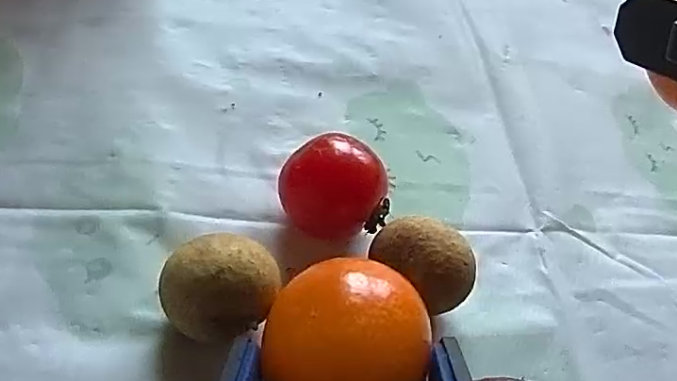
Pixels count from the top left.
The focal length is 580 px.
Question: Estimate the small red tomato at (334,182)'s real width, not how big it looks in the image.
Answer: 29 mm.

